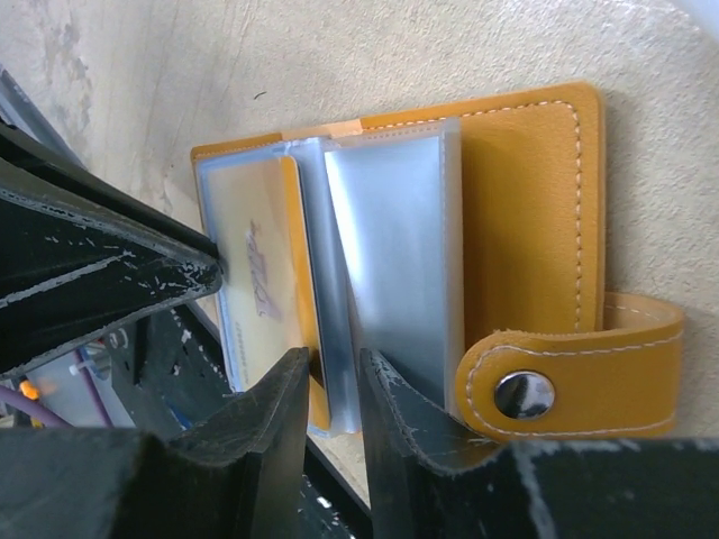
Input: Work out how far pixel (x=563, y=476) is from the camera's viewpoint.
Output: 0.03 m
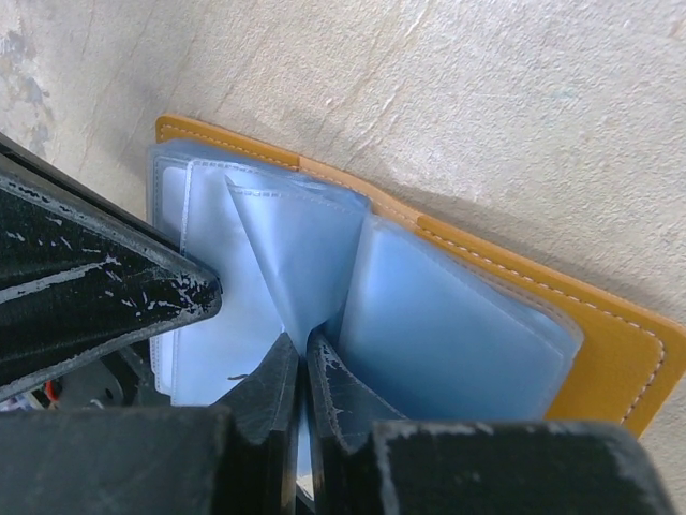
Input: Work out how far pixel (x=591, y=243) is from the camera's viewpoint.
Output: 0.10 m
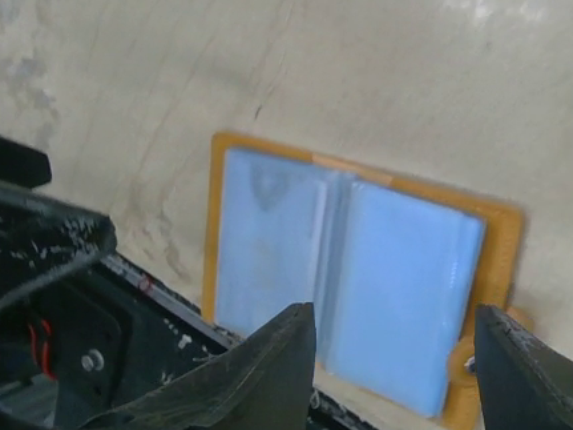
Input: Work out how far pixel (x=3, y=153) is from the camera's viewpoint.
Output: 0.24 m
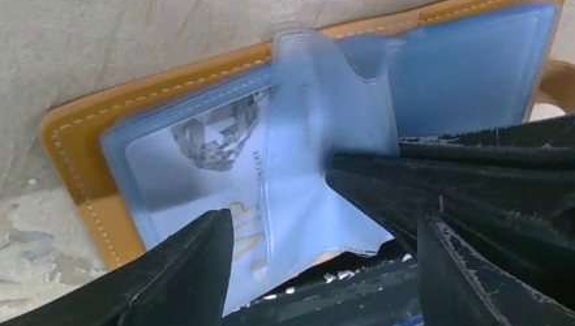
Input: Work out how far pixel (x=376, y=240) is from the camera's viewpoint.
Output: 0.21 m
